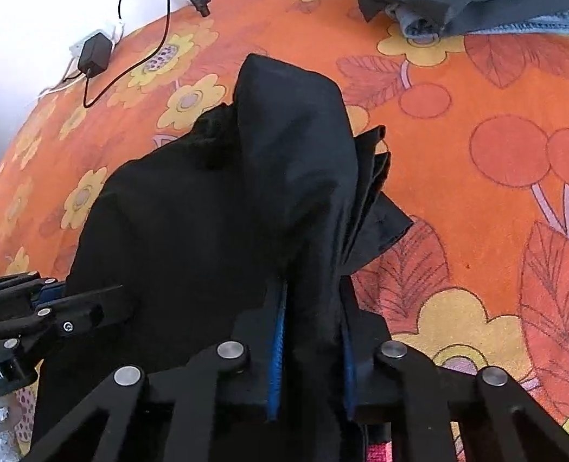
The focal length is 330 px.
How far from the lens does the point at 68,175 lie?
311mm

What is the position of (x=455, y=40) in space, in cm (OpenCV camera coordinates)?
(12.2, -13.5, 18.7)

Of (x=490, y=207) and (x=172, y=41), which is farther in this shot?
(x=172, y=41)

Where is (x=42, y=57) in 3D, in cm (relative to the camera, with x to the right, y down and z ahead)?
(-53.2, -35.8, 50.6)

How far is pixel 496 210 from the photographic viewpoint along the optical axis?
13.2cm

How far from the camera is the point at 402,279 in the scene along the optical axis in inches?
5.43

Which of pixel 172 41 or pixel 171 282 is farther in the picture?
pixel 172 41

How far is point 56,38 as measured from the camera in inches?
18.37

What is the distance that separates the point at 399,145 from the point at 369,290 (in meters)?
0.082

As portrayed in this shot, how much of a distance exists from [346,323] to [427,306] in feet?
0.189

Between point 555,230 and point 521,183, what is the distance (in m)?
0.030

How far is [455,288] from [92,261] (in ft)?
0.653

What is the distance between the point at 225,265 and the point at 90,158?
0.251 m

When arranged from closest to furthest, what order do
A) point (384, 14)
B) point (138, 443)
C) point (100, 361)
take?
point (138, 443) < point (100, 361) < point (384, 14)

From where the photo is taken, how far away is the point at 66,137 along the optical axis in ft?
1.230

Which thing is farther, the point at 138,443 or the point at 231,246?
the point at 231,246

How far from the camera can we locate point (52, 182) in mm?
324

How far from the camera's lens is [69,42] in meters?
0.483

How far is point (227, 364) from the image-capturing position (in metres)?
0.072

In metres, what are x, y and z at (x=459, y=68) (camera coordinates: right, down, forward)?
(0.113, -0.104, 0.176)

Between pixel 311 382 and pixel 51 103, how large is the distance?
0.721 metres

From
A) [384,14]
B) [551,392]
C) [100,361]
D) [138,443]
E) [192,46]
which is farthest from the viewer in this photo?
[192,46]

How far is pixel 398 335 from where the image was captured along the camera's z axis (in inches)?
5.04
